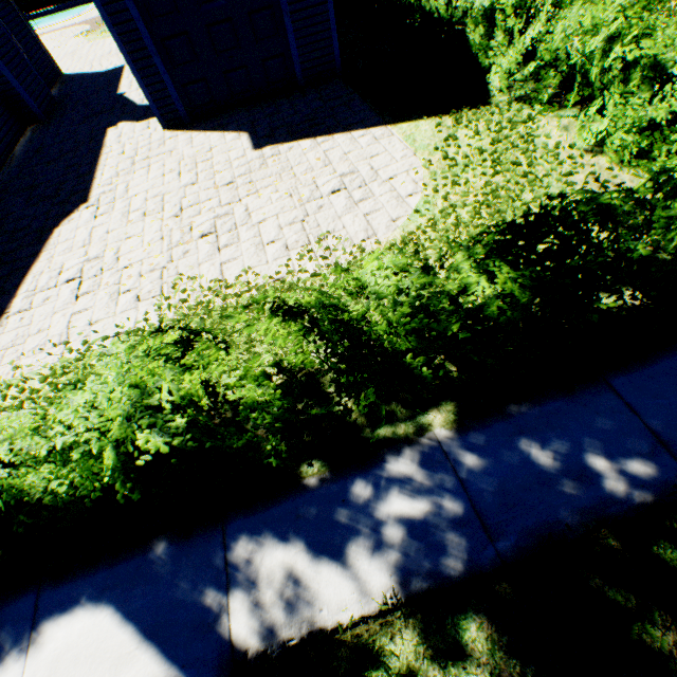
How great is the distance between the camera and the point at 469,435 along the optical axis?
330cm

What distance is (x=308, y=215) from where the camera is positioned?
598 centimetres

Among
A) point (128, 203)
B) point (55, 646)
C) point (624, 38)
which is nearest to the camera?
point (55, 646)

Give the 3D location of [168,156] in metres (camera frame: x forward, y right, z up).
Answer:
(8.36, -4.19, 4.51)

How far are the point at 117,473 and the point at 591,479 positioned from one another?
3904mm

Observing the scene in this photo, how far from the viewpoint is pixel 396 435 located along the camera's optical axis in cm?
341

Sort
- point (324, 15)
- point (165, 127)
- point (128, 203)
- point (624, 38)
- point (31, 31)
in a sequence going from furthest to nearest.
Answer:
1. point (31, 31)
2. point (165, 127)
3. point (324, 15)
4. point (128, 203)
5. point (624, 38)

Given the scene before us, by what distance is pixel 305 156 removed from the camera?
722 cm

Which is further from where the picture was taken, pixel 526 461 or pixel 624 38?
pixel 624 38

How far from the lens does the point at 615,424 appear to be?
3.14 m

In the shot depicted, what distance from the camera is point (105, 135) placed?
988cm

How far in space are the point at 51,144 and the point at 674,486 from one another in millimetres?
15350

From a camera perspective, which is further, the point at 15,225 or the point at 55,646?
the point at 15,225

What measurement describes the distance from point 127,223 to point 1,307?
257cm

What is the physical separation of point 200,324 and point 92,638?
281 cm

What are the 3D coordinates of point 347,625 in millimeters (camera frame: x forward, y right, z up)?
(2639, 70, -2239)

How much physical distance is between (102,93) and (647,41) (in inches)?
624

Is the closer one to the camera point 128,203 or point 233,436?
point 233,436

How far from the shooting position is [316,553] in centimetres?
295

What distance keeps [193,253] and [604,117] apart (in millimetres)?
7582

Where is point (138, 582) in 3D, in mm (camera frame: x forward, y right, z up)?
(3049, -1805, -2196)

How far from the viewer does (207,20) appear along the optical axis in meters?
8.02

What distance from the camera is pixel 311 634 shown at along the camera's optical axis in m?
2.65
